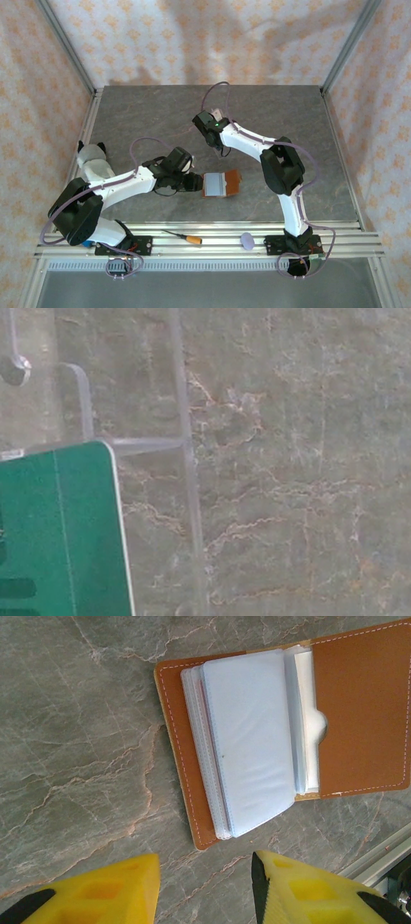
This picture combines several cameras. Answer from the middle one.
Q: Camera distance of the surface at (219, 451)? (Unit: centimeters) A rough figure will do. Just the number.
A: 26
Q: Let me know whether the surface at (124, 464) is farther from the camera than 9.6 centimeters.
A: Yes
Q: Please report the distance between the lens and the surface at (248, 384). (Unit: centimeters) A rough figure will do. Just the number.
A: 29
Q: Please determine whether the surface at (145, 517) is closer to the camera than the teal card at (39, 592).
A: No
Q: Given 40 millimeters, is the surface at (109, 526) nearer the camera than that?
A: No
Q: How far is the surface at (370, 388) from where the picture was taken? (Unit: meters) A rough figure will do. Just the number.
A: 0.39
